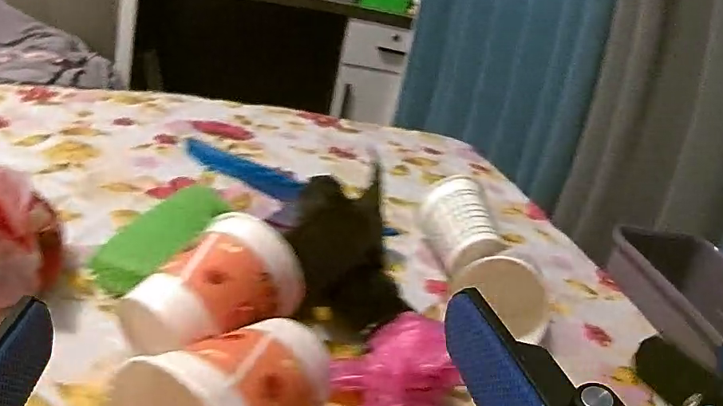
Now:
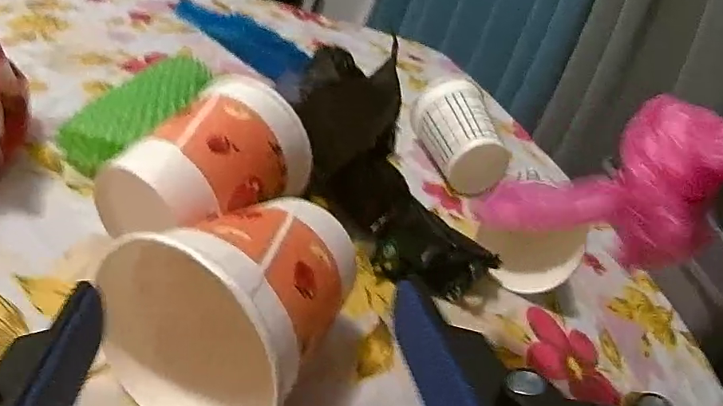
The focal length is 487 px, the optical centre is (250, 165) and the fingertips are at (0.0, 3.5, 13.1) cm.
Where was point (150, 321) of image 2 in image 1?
out of view
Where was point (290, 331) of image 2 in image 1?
out of view
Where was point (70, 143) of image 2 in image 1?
[99, 271]
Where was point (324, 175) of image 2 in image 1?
[319, 290]
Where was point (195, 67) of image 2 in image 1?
[210, 196]
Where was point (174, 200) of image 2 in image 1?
[178, 324]
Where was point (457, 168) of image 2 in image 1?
[456, 264]
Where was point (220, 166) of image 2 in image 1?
[217, 294]
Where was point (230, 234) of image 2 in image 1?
[209, 354]
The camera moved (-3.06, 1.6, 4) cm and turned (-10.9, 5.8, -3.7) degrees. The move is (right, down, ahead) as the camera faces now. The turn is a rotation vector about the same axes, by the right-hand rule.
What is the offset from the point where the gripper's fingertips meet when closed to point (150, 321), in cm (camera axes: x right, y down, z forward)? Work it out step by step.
Same point in image 1: out of view, so can't triangulate
Depth ≈ 14.7 cm
Right of the camera ≈ -3.2 cm
Down from the camera ≈ 4.9 cm
Offset = (right, down, depth) − fingertips = (-3.2, 4.9, 14.7) − (0.0, 3.5, 13.1) = (-3.2, 1.4, 1.6) cm
Is that point where the fingertips would close? no
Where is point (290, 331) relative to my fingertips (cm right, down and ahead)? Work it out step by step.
Same point in image 1: out of view, so can't triangulate
Depth ≈ 12.6 cm
Right of the camera ≈ 1.1 cm
Down from the camera ≈ 4.5 cm
Offset = (right, down, depth) − fingertips = (1.1, 4.5, 12.6) − (0.0, 3.5, 13.1) = (1.1, 1.0, -0.5) cm
Is that point where the fingertips would close? yes
